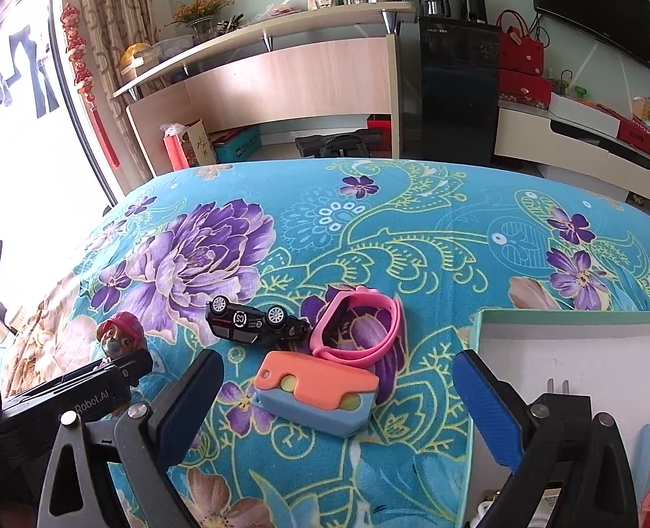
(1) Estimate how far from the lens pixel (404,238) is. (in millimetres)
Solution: Somewhere near 235 mm.
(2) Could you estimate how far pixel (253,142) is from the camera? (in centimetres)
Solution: The camera is 156.4 cm from pixel (253,142).
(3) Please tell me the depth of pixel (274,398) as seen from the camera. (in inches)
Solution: Somewhere near 5.6 in.
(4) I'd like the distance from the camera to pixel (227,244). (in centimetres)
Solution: Roughly 27.3 cm.
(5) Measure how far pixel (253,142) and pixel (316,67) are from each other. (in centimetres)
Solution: Around 64.9 cm, point to point.
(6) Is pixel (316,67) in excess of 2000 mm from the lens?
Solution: No.
